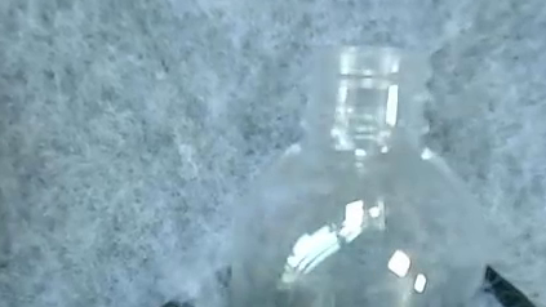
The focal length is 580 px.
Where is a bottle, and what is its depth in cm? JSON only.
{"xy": [359, 261], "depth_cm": 10.3}
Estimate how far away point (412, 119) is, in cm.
10.4
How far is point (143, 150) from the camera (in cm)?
12.0
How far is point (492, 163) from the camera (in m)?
0.109
